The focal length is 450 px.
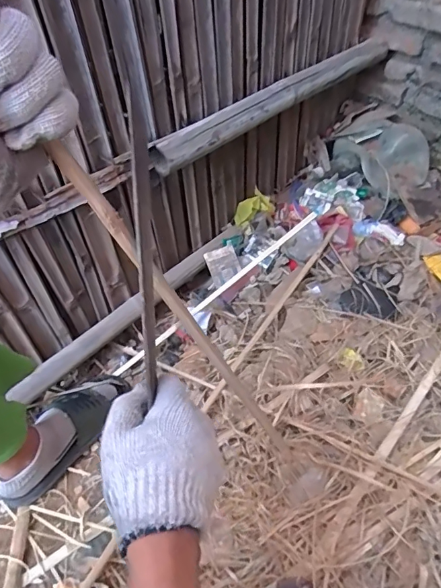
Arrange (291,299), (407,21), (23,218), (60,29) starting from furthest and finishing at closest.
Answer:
(407,21) > (291,299) > (23,218) > (60,29)

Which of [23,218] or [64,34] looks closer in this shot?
[64,34]

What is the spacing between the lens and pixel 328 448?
0.789 metres

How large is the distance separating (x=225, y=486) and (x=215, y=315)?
36.5 cm

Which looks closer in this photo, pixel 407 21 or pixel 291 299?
pixel 291 299

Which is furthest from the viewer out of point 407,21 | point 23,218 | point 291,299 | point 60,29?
point 407,21

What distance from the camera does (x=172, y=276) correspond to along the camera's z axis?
3.243 feet

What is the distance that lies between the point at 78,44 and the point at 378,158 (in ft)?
2.733

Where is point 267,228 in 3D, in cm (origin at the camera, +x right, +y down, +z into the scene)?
(11.7, -16.2, 110.4)

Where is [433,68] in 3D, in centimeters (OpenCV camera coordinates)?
(54.7, -57.7, 114.4)

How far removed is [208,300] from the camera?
3.066ft

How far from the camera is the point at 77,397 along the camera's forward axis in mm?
842

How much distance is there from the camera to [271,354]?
90.2cm

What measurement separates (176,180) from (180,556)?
2.362 feet

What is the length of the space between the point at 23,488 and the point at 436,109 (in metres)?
1.297

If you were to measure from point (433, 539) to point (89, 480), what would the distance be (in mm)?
577

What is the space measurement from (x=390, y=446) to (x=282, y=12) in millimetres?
858

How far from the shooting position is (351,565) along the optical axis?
0.659 meters

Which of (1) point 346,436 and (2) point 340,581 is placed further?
(1) point 346,436

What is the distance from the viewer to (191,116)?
85.6 cm

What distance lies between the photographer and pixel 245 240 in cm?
108.0

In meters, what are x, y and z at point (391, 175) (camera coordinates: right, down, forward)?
(0.442, -0.305, 1.153)

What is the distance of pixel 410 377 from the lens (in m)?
0.856
